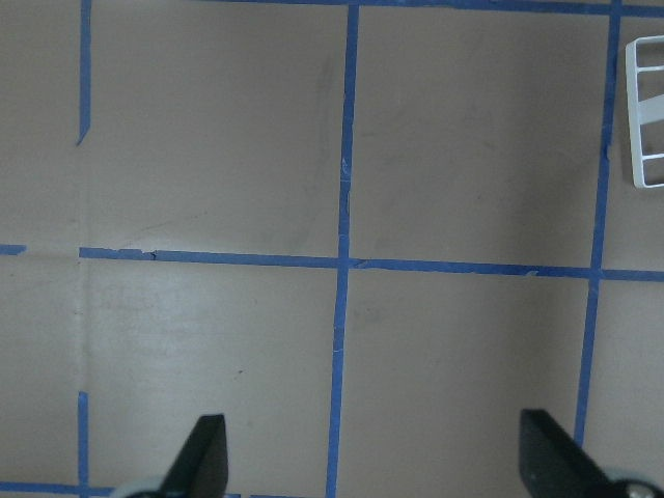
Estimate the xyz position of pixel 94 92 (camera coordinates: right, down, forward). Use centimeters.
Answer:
(-21.9, -14.3, 44.1)

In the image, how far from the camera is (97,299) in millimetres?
460

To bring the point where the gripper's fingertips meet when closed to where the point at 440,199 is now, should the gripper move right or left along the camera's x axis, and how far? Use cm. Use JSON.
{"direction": "right", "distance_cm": 8.7}

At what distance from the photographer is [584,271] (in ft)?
1.486

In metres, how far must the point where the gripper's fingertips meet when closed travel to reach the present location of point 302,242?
0.303

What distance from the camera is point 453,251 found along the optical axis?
0.452 metres

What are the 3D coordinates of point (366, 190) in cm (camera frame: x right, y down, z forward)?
(3.0, -5.4, 44.8)

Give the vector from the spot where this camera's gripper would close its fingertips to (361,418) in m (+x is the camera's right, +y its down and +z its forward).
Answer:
(0.015, 0.107, 0.308)

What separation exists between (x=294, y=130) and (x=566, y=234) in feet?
0.891

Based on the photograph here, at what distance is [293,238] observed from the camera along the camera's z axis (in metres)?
0.453

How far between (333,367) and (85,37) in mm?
381

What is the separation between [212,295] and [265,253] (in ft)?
0.211

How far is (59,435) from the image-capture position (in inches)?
18.59

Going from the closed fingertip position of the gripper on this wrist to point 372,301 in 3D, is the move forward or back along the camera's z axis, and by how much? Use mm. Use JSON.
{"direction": "forward", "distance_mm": 297}

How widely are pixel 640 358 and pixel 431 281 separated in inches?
8.47

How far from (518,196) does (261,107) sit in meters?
0.250

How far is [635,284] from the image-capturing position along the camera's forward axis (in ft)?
1.488

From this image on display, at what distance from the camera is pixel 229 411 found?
0.469m

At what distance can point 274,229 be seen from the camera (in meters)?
0.452

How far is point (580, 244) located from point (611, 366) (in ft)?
0.404

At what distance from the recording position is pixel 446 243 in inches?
17.79

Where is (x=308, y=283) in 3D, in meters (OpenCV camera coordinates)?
(-0.024, 0.033, 0.456)
